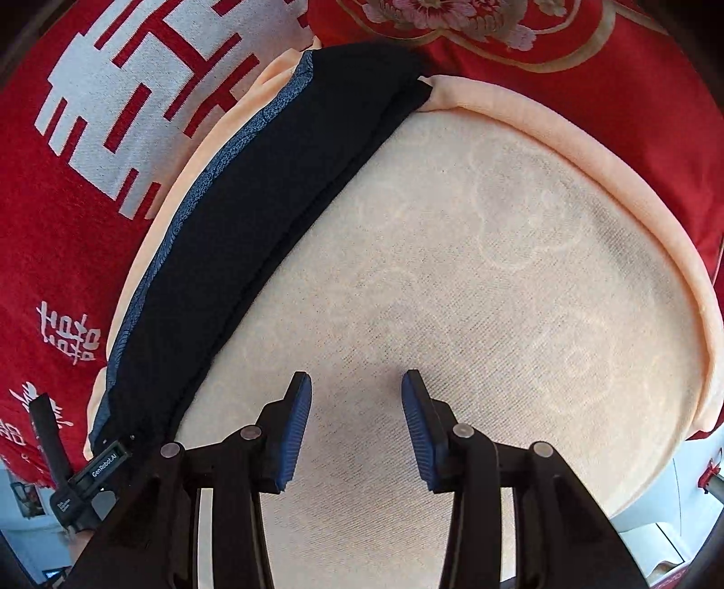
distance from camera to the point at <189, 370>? 19.5cm
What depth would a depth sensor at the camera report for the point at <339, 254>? 15.7cm
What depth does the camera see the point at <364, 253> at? 15.1cm
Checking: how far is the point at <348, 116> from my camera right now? 15.4cm
